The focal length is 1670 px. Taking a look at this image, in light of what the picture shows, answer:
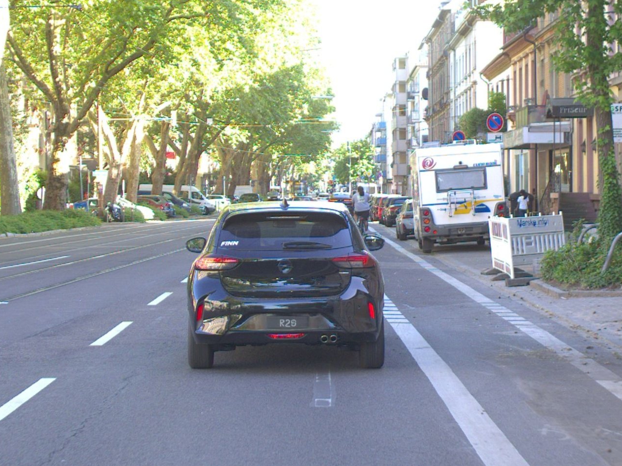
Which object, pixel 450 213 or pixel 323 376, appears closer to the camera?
pixel 323 376

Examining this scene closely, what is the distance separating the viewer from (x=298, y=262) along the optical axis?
1360 cm

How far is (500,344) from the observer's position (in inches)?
675

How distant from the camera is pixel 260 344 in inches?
534

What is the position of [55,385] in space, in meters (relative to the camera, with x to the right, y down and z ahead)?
(-2.04, 1.22, 13.39)

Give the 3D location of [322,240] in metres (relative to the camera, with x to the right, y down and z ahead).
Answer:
(0.10, 0.06, 13.86)

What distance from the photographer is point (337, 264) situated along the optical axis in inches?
545

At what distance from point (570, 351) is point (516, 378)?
2.52m

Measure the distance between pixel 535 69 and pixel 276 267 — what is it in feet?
217

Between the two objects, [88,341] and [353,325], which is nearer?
[353,325]

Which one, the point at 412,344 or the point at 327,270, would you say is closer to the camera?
the point at 327,270

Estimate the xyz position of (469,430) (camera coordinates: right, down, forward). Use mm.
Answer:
(1037, 1284, 10936)

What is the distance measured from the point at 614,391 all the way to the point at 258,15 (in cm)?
6560

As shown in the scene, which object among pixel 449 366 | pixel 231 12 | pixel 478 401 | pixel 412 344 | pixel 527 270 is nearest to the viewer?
pixel 478 401

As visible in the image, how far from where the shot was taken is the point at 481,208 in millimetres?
43595

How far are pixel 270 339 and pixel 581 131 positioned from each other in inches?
1934

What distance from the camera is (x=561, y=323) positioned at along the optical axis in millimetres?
20027

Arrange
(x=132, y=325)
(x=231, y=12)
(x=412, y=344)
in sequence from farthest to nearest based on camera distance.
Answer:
(x=231, y=12) → (x=132, y=325) → (x=412, y=344)

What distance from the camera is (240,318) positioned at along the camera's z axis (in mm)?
13602

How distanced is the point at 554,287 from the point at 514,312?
4.42 metres

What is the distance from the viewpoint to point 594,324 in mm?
19645

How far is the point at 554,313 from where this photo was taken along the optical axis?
21.9 meters

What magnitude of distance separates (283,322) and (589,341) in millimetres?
5319
